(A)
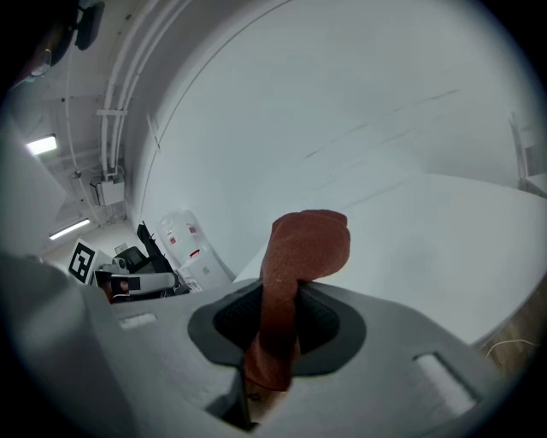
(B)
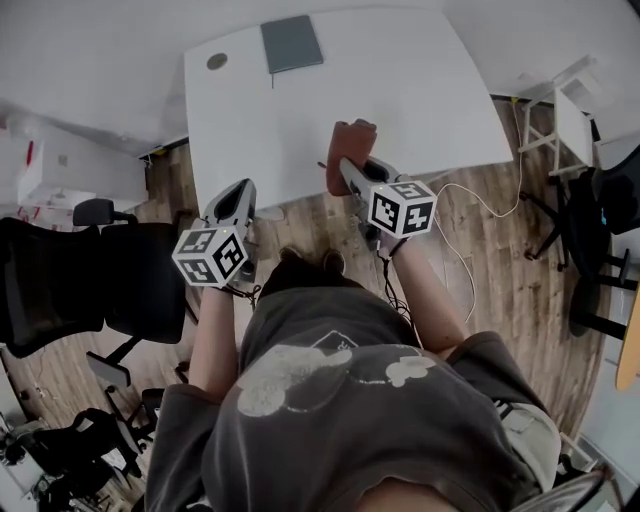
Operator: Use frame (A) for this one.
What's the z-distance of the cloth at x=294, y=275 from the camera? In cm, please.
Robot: 9.4cm
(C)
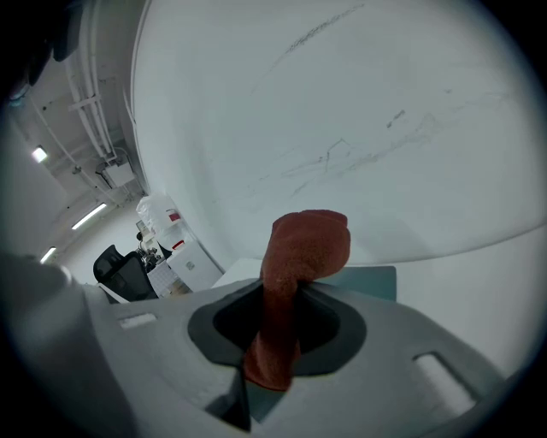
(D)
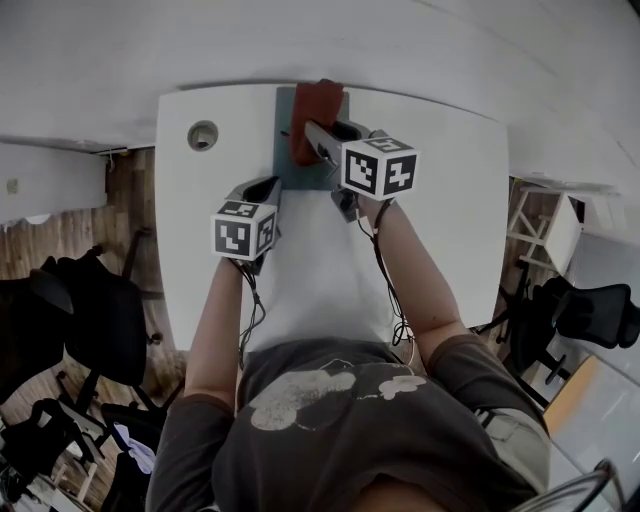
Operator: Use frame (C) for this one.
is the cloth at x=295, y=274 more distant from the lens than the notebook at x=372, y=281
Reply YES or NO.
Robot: NO
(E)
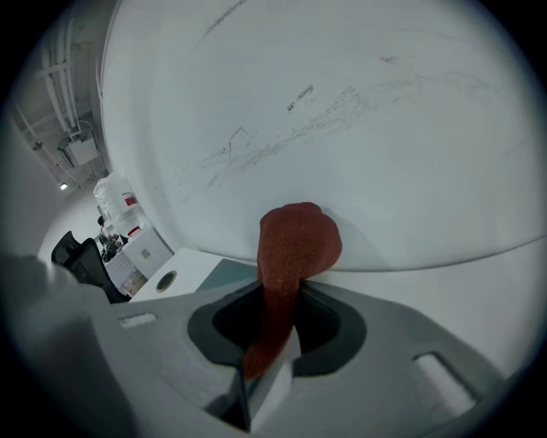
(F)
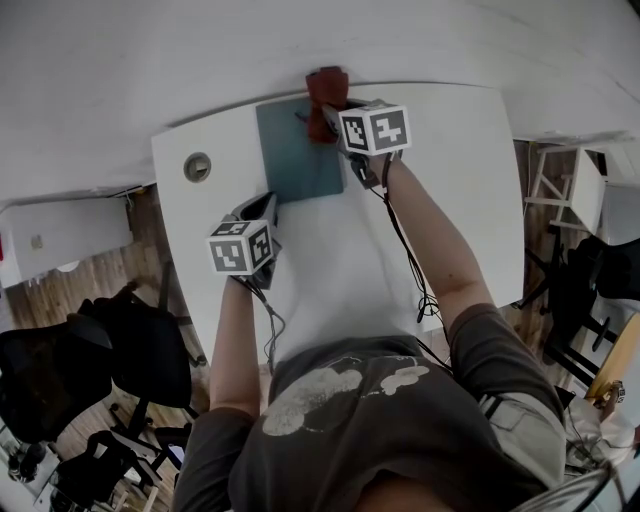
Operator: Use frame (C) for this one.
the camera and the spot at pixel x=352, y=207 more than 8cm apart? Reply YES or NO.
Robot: YES
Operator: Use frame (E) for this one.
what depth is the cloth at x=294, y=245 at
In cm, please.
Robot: 10.5cm
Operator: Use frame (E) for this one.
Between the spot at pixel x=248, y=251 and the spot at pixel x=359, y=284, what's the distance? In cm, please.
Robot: 17.7cm
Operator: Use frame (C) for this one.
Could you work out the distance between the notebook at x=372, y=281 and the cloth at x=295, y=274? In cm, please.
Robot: 12.8cm
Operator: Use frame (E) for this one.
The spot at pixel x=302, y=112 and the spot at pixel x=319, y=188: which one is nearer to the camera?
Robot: The spot at pixel x=302, y=112
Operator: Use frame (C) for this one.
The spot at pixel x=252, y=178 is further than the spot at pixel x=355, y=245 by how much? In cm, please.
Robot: 6.2cm
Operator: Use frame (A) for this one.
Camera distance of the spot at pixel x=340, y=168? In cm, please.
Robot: 56.5cm
